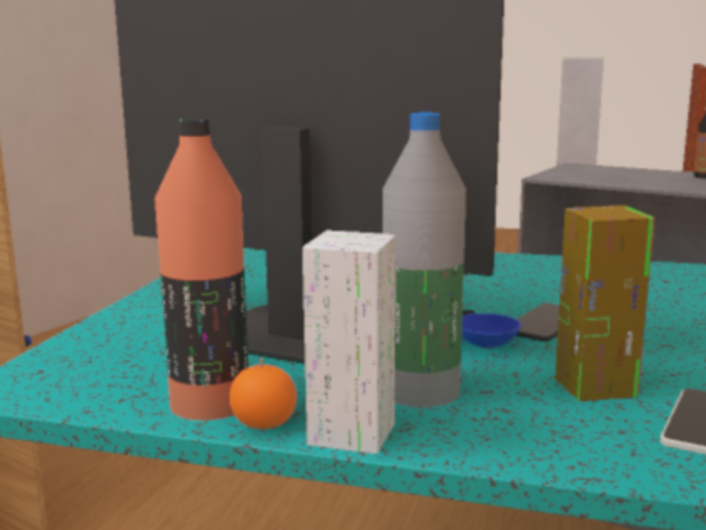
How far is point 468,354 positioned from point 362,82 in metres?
0.362

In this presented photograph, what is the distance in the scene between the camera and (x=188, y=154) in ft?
2.900

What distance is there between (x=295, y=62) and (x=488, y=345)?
1.406 ft

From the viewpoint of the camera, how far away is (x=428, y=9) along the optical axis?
99.6cm

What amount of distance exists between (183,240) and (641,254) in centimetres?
47.8

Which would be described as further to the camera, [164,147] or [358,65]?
[164,147]

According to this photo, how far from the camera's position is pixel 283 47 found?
1.086 metres

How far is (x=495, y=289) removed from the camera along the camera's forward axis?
139.7 centimetres

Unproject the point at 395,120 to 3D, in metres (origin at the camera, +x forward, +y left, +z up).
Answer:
(1.044, -0.050, 0.169)

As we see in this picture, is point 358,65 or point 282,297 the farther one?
point 282,297

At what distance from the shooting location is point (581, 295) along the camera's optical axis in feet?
3.123

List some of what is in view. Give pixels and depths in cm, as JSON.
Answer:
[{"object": "bowl", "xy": [488, 325], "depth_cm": 118.6}, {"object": "box", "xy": [350, 339], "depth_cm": 83.2}, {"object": "bottle", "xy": [427, 267], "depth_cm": 92.0}]

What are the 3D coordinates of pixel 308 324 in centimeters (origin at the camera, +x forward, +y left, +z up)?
(84.0, 4.2, -5.6)

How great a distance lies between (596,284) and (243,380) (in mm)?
384

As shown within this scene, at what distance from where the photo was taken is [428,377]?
0.952 metres

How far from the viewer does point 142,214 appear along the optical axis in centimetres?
124.7

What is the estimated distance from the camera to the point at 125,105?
1.214 m
